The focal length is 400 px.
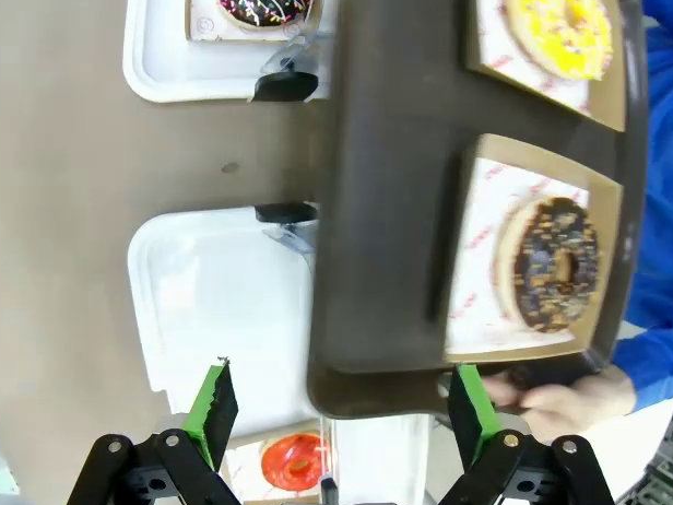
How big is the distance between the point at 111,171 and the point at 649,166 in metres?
0.570

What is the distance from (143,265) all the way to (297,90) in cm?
21.6

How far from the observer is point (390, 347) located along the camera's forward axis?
0.245 m

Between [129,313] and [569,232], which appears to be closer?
[569,232]

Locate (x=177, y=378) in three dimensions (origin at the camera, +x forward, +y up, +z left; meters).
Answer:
(0.391, -0.137, 0.174)

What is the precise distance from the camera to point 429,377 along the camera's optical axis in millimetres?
249

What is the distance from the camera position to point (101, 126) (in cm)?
32.5

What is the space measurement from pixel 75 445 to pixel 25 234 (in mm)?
261

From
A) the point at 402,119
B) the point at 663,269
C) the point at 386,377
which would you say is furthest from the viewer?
the point at 663,269

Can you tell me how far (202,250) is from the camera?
1.229 ft

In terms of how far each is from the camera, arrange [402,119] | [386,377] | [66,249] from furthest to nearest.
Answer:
[66,249] > [386,377] > [402,119]

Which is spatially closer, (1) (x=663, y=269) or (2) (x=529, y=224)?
(2) (x=529, y=224)

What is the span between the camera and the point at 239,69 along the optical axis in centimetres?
34.3

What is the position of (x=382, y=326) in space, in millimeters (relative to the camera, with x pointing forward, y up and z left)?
(240, -45, -29)

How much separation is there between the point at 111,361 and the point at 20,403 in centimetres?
15.1

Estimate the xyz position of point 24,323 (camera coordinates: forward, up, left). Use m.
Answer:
(0.327, -0.074, 0.339)

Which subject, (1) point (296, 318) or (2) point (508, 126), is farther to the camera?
(1) point (296, 318)

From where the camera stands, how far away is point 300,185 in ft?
1.326

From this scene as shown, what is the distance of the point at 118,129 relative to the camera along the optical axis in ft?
1.089

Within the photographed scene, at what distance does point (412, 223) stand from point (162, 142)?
0.263 metres

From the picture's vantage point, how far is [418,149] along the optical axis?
0.217 m

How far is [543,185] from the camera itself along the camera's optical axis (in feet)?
0.735

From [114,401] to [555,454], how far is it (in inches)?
17.50
